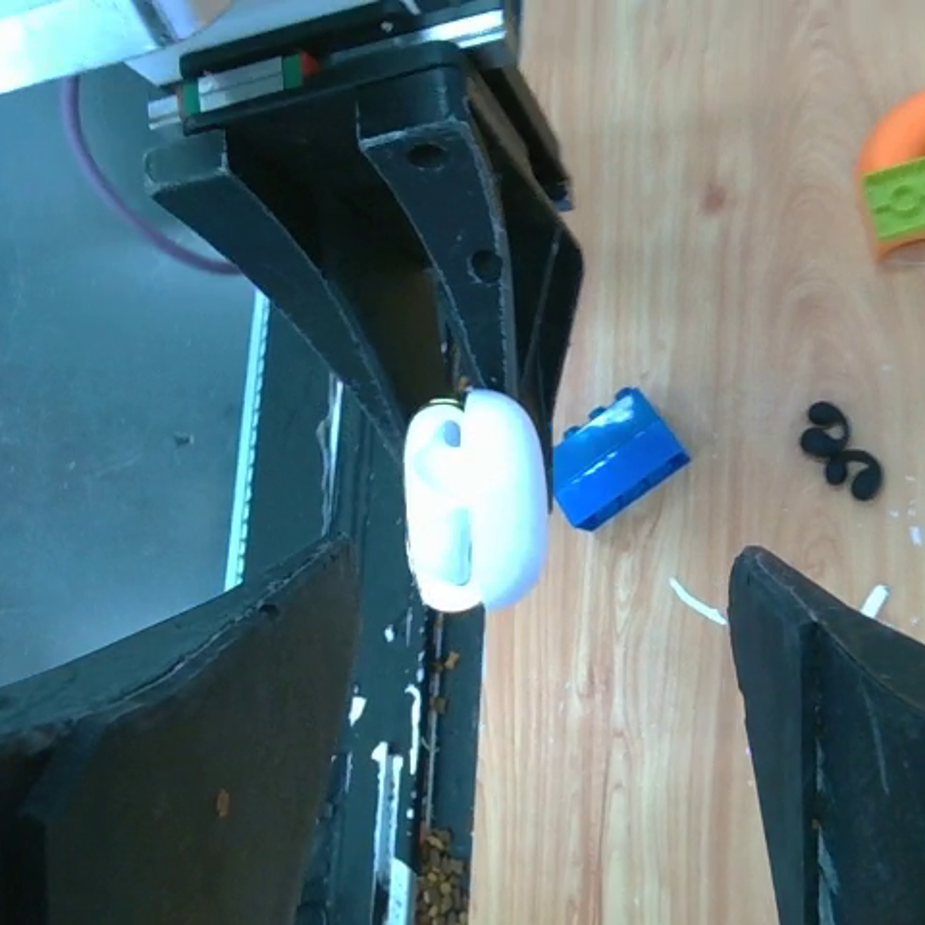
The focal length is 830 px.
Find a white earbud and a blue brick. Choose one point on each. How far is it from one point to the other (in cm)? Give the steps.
White earbud: pixel (473, 457), depth ≈ 19.5 cm
Blue brick: pixel (621, 453), depth ≈ 39.4 cm
Difference across the image ≈ 4.6 cm
Depth difference = 39.4 − 19.5 = 19.9 cm
Straight-line distance = √(difference across the image² + depth difference²) = √(4.6² + 19.9²) = 20.4 cm
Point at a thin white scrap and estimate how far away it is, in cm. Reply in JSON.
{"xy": [706, 611], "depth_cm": 40.3}
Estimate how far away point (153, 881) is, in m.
0.07
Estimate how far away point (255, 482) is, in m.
0.48
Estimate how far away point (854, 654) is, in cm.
9.0
